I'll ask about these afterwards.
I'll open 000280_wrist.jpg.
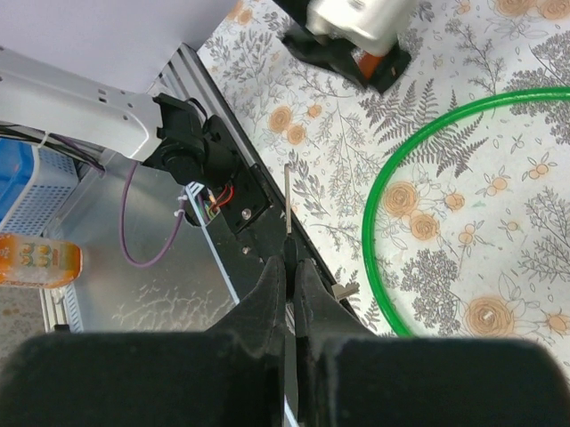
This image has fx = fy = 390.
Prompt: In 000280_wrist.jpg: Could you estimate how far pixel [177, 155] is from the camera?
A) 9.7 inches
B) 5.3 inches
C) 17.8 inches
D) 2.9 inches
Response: C

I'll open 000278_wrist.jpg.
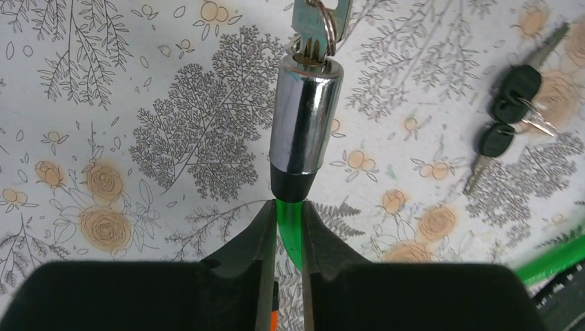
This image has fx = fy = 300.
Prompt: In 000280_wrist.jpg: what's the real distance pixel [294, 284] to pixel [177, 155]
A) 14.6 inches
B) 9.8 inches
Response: A

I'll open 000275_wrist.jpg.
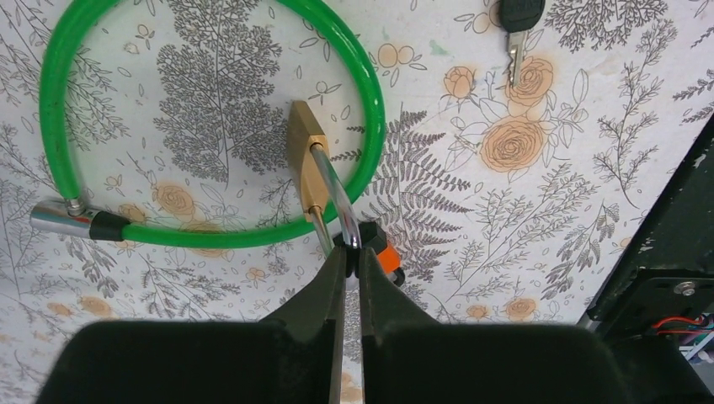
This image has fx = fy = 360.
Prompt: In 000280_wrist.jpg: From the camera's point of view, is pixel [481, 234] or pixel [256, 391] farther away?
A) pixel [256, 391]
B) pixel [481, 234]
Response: B

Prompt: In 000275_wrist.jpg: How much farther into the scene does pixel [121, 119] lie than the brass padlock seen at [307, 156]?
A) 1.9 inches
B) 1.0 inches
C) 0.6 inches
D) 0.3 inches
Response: A

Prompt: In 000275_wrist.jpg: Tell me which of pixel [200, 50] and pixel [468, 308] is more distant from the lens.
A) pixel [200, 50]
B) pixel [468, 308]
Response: B

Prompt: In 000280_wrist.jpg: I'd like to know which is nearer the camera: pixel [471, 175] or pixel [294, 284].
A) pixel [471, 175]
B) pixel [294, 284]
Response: B

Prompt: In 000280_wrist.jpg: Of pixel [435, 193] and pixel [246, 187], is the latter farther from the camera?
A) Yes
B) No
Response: A

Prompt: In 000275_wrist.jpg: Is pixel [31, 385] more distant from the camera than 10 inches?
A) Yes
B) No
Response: A

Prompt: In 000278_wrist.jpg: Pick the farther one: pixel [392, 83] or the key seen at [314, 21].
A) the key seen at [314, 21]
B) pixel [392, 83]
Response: B

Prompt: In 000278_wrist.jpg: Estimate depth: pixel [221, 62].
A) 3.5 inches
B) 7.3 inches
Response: B

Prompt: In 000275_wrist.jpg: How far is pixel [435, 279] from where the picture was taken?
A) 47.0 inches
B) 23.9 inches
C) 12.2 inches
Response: C

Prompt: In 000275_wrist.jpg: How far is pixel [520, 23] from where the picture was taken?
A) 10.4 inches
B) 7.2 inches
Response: B

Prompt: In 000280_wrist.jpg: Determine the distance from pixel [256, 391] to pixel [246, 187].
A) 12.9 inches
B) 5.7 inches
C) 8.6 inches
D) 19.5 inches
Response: D

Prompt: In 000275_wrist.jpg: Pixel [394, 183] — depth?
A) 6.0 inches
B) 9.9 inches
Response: B

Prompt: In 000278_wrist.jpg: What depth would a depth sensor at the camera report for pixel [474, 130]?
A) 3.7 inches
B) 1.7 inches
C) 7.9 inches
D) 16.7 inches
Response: C

